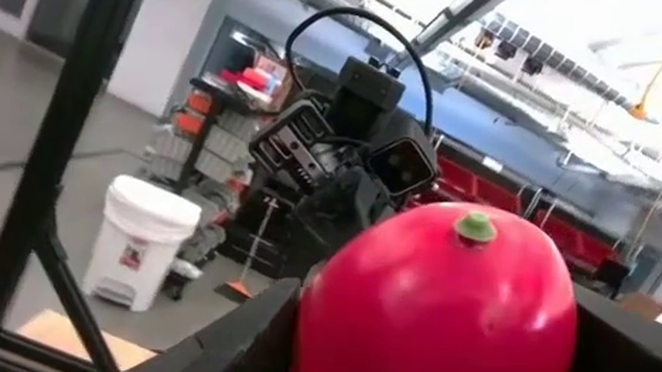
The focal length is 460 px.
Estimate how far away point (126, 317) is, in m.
2.282
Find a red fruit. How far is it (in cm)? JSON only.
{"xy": [434, 345], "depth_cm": 7.3}
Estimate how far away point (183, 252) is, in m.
2.796
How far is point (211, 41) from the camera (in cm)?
502.2
